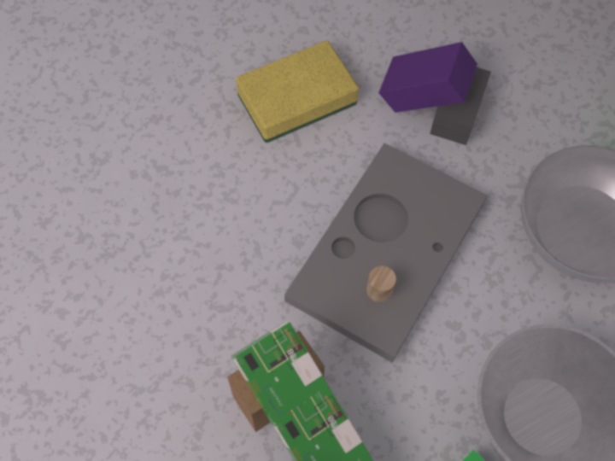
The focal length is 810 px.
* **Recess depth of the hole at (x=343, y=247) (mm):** 8
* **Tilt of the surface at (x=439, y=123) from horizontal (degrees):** 90
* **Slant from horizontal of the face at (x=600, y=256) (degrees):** 0
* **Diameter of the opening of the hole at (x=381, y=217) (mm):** 49
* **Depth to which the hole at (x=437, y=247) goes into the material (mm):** 6
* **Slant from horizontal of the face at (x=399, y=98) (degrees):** 90
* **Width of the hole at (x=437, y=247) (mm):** 10
